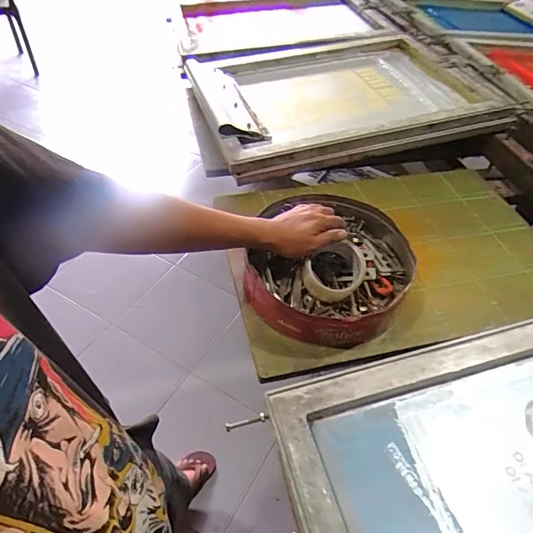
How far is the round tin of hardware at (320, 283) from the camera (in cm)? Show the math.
Endpoints: (243, 270), (415, 270)
Real size ≈ 27.5 cm
Size in pixels = 415 - 243 = 172 px
Focal length ≈ 410 px
Distance = focal length * real size / size in pixels = 410 * 27.5 / 172 = 65.6 cm
